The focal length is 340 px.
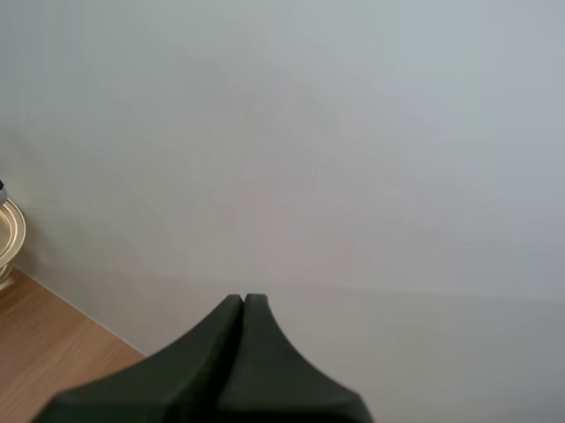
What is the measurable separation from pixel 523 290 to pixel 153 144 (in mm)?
441

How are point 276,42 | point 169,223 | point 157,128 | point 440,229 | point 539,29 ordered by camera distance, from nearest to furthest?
1. point 539,29
2. point 276,42
3. point 440,229
4. point 157,128
5. point 169,223

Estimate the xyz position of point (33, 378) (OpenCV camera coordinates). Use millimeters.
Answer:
(-374, 245, 506)

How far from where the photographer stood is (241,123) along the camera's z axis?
0.364m

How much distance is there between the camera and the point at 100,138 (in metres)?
0.429

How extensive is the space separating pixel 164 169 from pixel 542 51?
38.7cm

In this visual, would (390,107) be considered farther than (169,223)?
No

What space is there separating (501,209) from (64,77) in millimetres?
504

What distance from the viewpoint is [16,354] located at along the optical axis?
51.8cm

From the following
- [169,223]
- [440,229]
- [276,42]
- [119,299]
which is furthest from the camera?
[119,299]

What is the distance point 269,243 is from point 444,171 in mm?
210

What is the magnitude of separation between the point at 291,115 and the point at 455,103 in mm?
150

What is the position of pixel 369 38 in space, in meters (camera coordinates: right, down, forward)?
(0.074, -0.154, 0.295)

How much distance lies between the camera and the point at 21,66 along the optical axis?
16.56 inches

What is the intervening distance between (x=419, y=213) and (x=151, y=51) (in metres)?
0.328

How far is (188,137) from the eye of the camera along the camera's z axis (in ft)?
1.279

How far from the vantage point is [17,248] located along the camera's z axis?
51.8 centimetres

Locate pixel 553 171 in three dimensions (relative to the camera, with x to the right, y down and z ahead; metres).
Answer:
(0.234, -0.038, 0.295)

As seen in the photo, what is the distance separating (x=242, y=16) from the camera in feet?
1.053

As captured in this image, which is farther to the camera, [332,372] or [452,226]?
[332,372]

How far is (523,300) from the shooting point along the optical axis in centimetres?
35.6

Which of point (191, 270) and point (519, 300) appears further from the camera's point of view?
point (191, 270)

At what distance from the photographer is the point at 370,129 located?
327 mm
